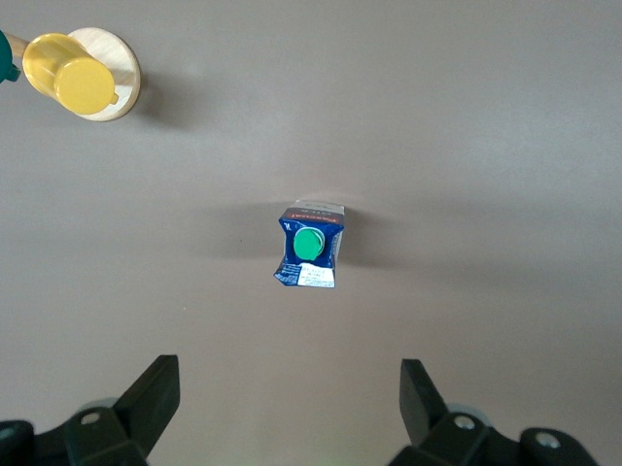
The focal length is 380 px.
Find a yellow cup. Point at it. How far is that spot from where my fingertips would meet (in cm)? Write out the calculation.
Where the fingertips would meet: pixel (290, 379), depth ≈ 16.4 cm
Yellow cup: pixel (61, 70), depth ≈ 41.2 cm
Ahead = object depth − fingertip depth = 41.2 − 16.4 = 24.8 cm
Right of the fingertips ≈ -26.8 cm
Down from the fingertips ≈ -24.7 cm
Straight-line distance = √(ahead² + right² + down²) = √(24.8² + (-26.8)² + (-24.7)²) = 44.1 cm
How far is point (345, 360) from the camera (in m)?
0.64
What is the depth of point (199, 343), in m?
0.65
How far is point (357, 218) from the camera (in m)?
0.59
